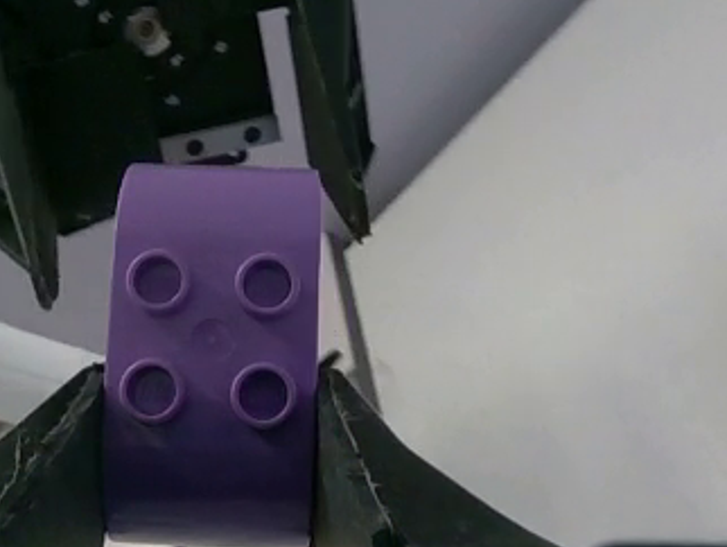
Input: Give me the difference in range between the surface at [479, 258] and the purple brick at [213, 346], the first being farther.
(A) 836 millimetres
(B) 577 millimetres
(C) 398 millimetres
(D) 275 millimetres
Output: (B)
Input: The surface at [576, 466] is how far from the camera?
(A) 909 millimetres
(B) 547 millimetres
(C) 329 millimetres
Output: (B)
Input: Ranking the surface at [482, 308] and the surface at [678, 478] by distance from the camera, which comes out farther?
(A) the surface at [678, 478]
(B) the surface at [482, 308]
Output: (B)
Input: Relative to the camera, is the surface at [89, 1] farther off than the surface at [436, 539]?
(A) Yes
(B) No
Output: (A)
